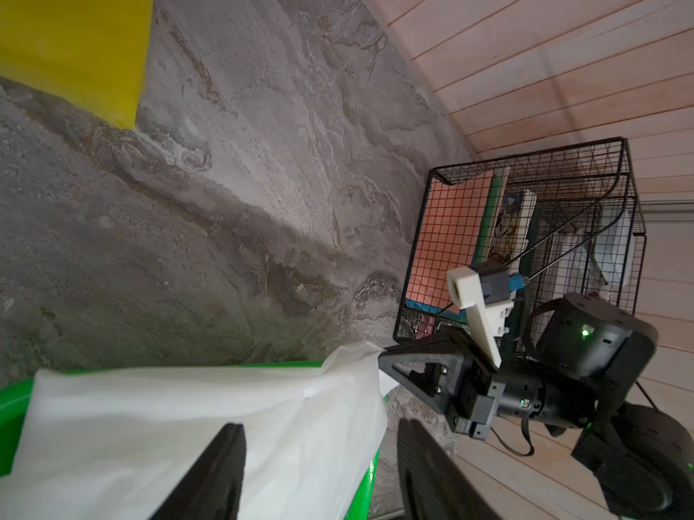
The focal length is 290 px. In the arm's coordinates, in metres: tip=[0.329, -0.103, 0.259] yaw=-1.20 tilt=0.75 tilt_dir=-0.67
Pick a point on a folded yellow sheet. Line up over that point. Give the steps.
Folded yellow sheet: pixel (47, 44)
Going straight down, the gripper lands at: (166, 295)
Error right in the image ~ -0.069 m
Error up in the image ~ 0.180 m
Image right, in the arm's axes = (cos(yaw), sin(yaw)) = (cos(-1.20), sin(-1.20)) = (0.362, -0.932)
Image up, in the arm's axes = (-sin(yaw), cos(yaw)) = (0.932, 0.362)
Move = error right * image right + error up * image up = -0.069 * (0.362, -0.932) + 0.180 * (0.932, 0.362) = (0.143, 0.129) m
Goal = tip + move = (0.329, -0.103) + (0.143, 0.129) = (0.472, 0.026) m
Length of the move = sqrt(0.143**2 + 0.129**2) = 0.193 m
Lined up before moving (within 0.02 m)? 0.193 >= 0.02, so no
